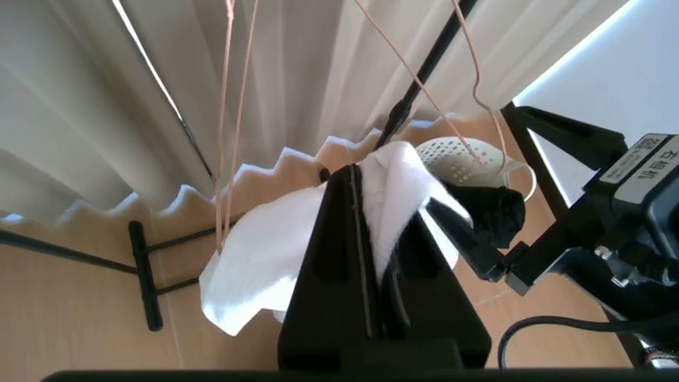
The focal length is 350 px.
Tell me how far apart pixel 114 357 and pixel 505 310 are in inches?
55.94

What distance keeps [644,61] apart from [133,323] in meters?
1.858

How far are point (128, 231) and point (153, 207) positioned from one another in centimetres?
11.9

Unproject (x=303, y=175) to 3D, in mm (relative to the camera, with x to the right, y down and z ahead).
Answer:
(-134, -61, 1432)

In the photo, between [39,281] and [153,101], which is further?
[39,281]

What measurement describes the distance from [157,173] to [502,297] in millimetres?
1384

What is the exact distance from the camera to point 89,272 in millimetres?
1199

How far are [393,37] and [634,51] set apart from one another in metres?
0.830

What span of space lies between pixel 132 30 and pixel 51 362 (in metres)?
1.093

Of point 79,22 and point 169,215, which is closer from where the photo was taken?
point 79,22

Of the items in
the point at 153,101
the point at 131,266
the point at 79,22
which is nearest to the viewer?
the point at 79,22

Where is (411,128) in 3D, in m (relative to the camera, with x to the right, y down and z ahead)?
(0.338, -0.279, 1.565)

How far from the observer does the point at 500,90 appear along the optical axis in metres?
1.341

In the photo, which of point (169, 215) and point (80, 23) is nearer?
point (80, 23)

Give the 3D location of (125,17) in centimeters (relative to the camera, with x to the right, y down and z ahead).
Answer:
(-37.7, -30.9, 61.3)

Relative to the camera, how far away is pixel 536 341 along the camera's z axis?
4.389ft

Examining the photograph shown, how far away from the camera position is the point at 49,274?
1178 mm

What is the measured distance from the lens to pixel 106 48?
0.664m

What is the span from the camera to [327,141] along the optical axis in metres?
1.441

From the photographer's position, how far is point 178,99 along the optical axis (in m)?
0.855

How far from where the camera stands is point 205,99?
886 millimetres

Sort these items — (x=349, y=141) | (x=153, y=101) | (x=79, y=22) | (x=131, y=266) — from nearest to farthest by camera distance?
(x=79, y=22), (x=153, y=101), (x=131, y=266), (x=349, y=141)

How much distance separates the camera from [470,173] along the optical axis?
134.9 cm
